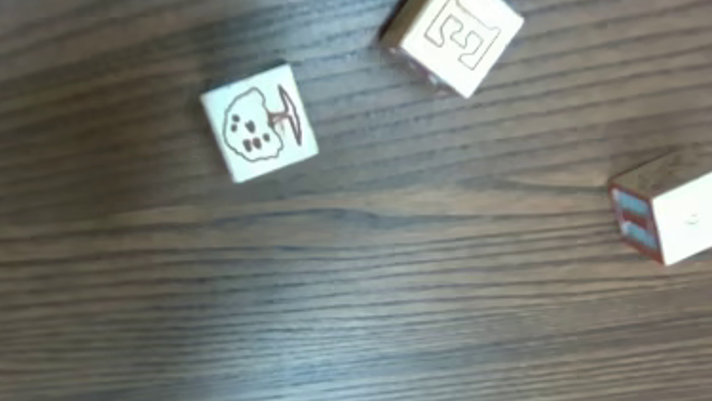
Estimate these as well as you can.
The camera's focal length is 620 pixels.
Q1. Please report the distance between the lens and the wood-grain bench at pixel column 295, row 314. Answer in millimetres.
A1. 248

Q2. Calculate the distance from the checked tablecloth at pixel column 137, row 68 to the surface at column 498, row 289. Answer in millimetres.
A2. Not in view

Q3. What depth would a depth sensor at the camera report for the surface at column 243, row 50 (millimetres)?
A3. 218

